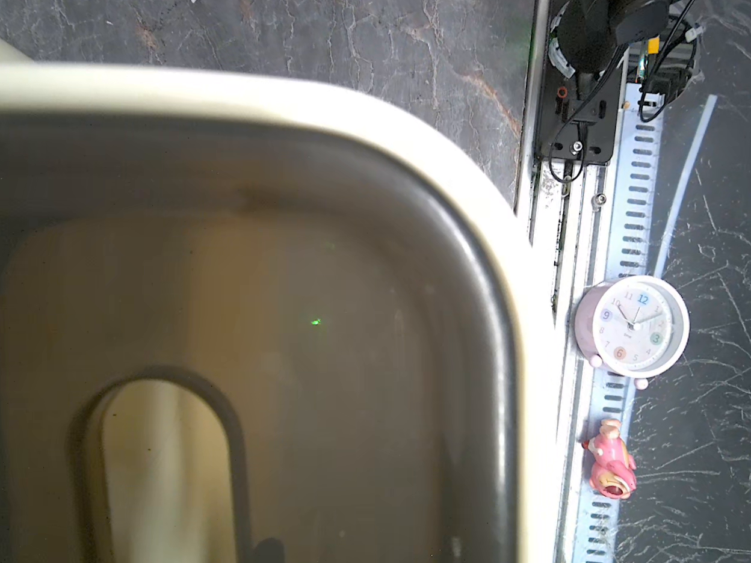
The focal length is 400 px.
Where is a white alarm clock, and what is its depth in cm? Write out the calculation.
Location: (632, 321)
Endpoints: (611, 370), (654, 277)
Apparent size = √((654 − 611)² + (370 − 277)²) = 102 px
Physical size ≈ 8.5 cm
Distance = focal length × physical size ÷ apparent size = 400 × 8.5 ÷ 102 = 33.3 cm
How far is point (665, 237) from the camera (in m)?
0.39
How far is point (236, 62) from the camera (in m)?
0.39
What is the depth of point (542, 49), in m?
0.38
